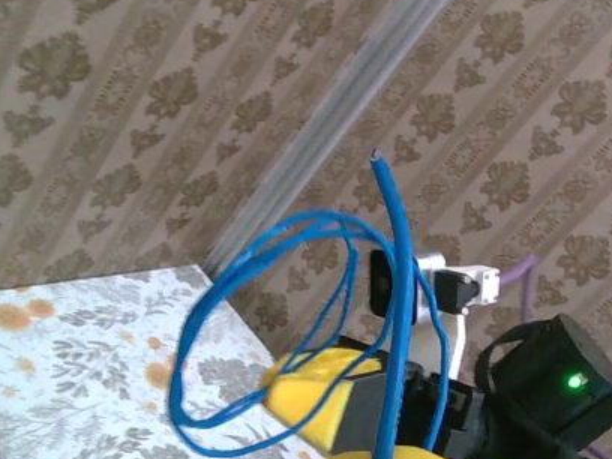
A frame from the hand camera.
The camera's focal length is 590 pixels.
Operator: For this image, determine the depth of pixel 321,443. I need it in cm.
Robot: Around 27.0 centimetres.
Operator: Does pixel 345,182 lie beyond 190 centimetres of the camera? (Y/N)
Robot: N.
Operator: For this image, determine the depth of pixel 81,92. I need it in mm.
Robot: Around 577 millimetres.
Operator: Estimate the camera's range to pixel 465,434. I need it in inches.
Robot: Around 11.5 inches.
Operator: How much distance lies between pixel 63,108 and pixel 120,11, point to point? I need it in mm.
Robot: Around 109 millimetres.
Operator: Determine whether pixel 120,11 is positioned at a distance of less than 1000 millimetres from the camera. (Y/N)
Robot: Y.
